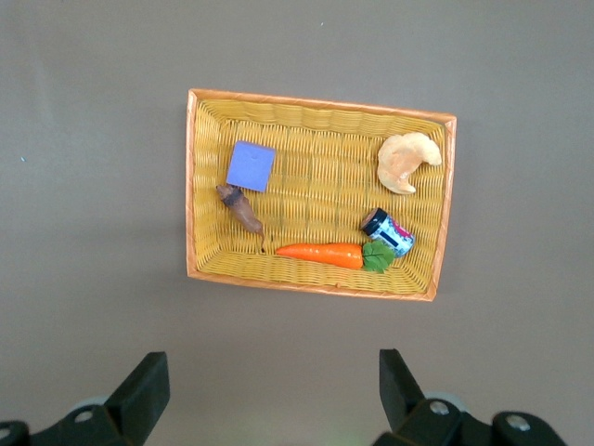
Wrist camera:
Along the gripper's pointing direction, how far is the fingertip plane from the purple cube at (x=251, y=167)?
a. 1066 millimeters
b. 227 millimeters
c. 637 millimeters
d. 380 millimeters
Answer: d.
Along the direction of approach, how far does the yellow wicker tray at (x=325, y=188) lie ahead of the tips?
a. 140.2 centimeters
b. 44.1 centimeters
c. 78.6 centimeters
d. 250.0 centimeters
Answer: b.
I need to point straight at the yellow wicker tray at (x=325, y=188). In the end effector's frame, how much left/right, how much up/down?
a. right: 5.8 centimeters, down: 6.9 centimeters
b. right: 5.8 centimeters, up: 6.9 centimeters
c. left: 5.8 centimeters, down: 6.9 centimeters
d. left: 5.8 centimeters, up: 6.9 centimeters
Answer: b.
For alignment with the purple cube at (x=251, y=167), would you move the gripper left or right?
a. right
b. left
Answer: b.
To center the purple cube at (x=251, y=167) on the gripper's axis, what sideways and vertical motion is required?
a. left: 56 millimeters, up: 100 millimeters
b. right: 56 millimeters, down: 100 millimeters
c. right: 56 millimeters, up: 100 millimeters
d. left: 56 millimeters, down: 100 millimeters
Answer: a.
